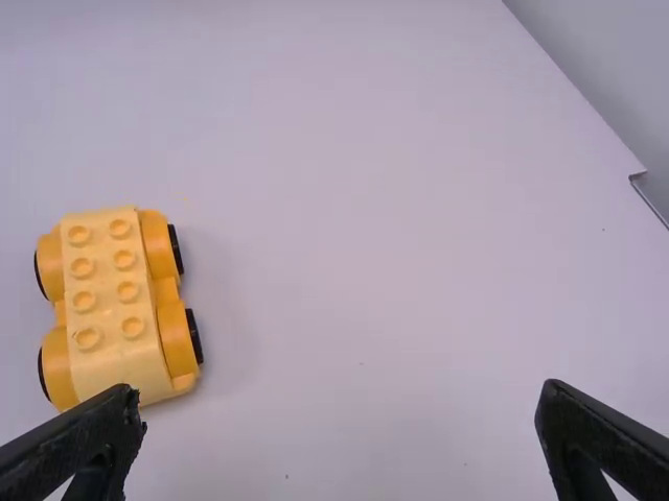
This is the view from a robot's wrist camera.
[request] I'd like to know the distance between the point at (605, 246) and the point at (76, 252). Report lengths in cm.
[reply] 32.7
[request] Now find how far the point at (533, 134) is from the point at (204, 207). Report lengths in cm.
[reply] 27.1
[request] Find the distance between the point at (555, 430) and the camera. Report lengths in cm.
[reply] 8.7
